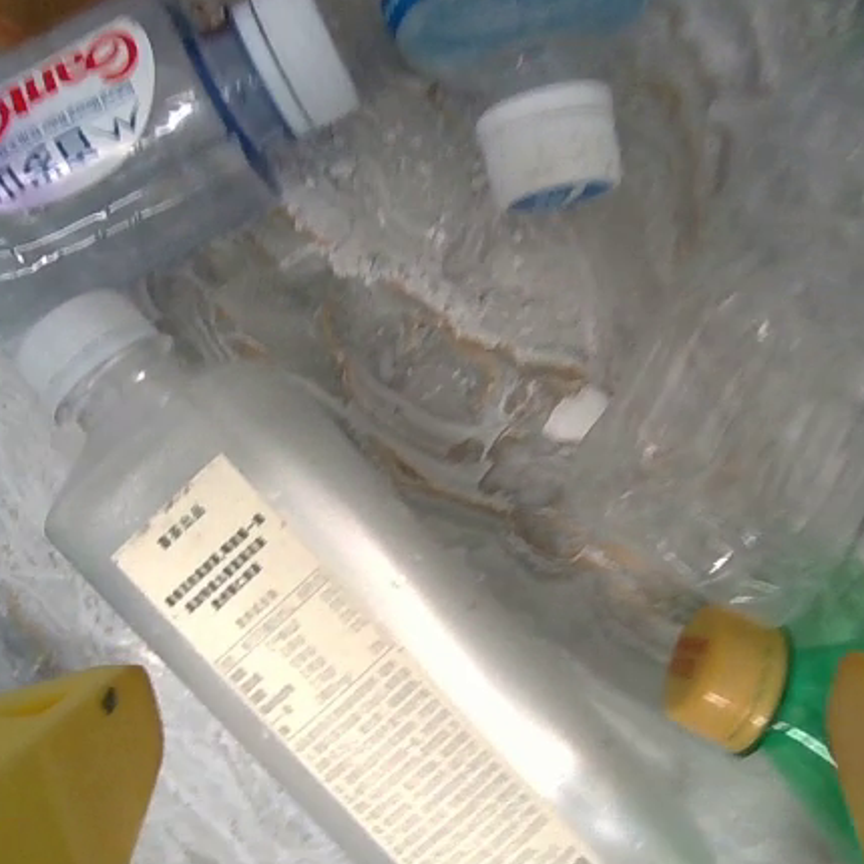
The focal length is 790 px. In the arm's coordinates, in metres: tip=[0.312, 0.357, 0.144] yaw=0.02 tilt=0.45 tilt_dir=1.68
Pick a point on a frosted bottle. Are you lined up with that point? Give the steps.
Frosted bottle: at (344, 662)
Where the gripper would land: (512, 532)
Gap right in the picture ≈ -0.033 m
Gap up in the picture ≈ -0.017 m
Picture right, in the arm's axes = (cos(yaw), sin(yaw)) = (cos(0.02), sin(0.02)) = (1.000, 0.020)
Picture up, in the arm's axes = (-sin(yaw), cos(yaw)) = (-0.020, 1.000)
Move = gap right * picture right + gap up * picture up = -0.033 * (1.000, 0.020) + (-0.017) * (-0.020, 1.000) = (-0.033, -0.018) m
New position = tip + move = (0.312, 0.357) + (-0.033, -0.018) = (0.279, 0.339) m
Distance to move = sqrt((-0.033)^2 + (-0.018)^2) = 0.038 m
Lined up (within 0.02 m)? 0.038 >= 0.02, so no
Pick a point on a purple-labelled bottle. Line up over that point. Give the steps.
Purple-labelled bottle: at (21, 139)
Where the gripper would land: (512, 532)
Gap right in the picture ≈ -0.097 m
Gap up in the picture ≈ 0.091 m
Picture right, in the arm's axes = (cos(yaw), sin(yaw)) = (cos(0.02), sin(0.02)) = (1.000, 0.020)
Picture up, in the arm's axes = (-sin(yaw), cos(yaw)) = (-0.020, 1.000)
Move = gap right * picture right + gap up * picture up = -0.097 * (1.000, 0.020) + 0.091 * (-0.020, 1.000) = (-0.099, 0.089) m
New position = tip + move = (0.312, 0.357) + (-0.099, 0.089) = (0.213, 0.446) m
Distance to move = sqrt((-0.099)^2 + 0.089^2) = 0.133 m
Already lined up (within 0.02 m)? 0.133 >= 0.02, so no
